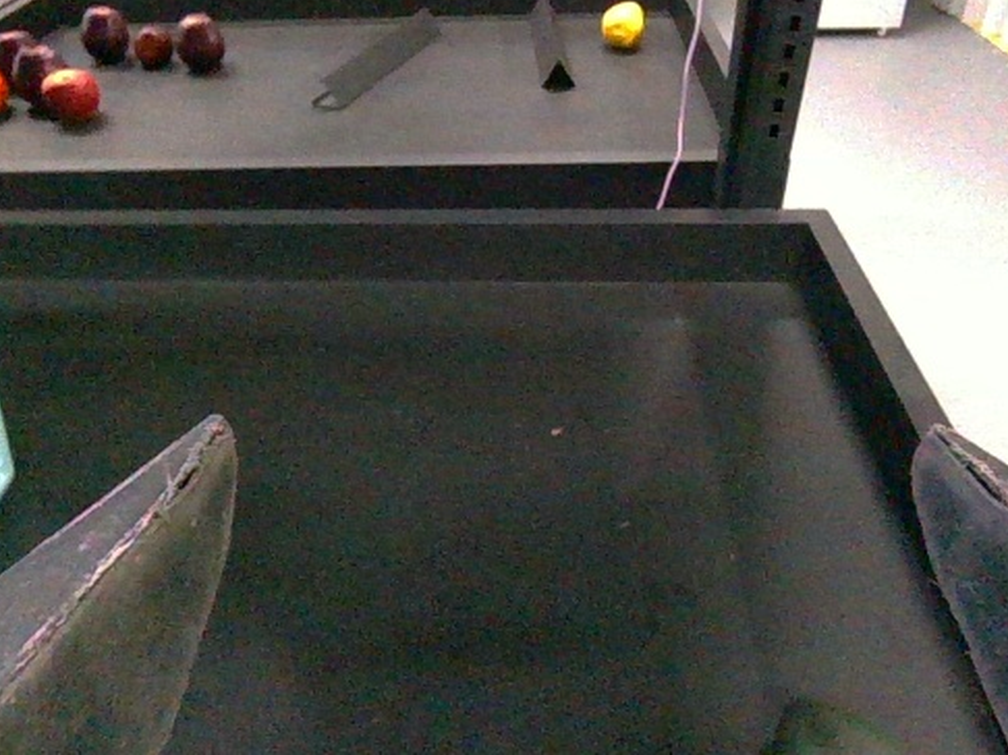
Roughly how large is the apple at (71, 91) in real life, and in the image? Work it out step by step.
Physical size ~ 7.2 cm
Opposite edges: (71, 69), (71, 121)
Apparent size = 121 - 69 = 52 px
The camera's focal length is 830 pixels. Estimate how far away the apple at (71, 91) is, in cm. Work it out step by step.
Distance = focal length * physical size / apparent size = 830 * 7.2 / 52 = 114.9 cm
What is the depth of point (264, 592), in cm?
53.2
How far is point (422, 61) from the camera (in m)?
1.319
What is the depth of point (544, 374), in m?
0.707
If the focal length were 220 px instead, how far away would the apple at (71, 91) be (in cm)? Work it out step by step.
Distance = focal length * physical size / apparent size = 220 * 7.2 / 52 = 30.5 cm
